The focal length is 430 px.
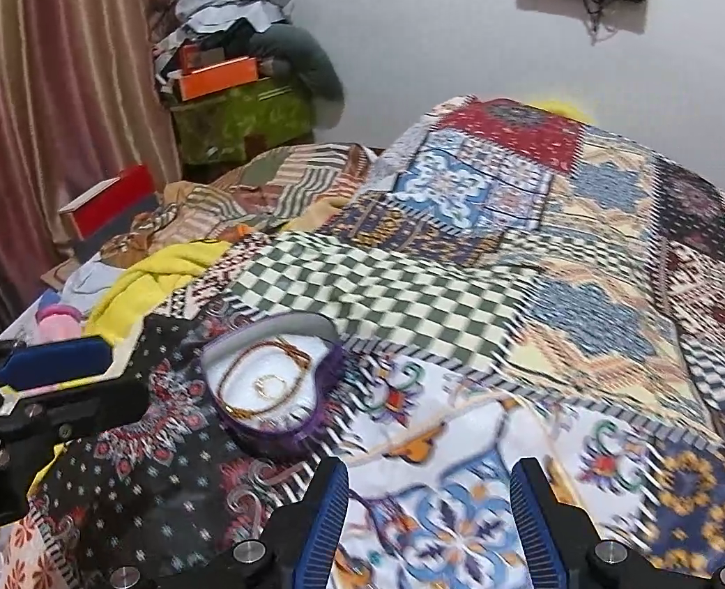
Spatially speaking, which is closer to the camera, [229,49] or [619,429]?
[619,429]

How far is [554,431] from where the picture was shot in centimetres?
22.5

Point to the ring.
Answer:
(271, 383)

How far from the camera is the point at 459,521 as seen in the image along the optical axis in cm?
21.0

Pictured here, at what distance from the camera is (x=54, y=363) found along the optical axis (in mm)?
152

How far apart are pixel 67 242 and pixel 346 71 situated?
1.277 m

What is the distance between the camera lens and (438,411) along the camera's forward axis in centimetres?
25.0

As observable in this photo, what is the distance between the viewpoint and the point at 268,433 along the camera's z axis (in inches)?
9.17

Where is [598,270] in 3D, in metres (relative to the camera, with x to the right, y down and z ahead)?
(0.252, -0.034, 0.417)

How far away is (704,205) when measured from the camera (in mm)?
532

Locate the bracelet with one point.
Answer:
(243, 364)

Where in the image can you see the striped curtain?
[20, 77]

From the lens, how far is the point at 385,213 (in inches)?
22.53

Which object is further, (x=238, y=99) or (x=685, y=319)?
(x=238, y=99)

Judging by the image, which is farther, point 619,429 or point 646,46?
point 646,46

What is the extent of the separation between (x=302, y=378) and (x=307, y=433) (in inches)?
1.61

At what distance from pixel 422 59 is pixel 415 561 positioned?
1.590 m

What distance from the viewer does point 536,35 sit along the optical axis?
1.148 metres

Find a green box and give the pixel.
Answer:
(239, 119)

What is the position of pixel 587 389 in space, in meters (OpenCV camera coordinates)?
(0.146, 0.059, 0.248)

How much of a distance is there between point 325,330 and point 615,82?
1.344 meters
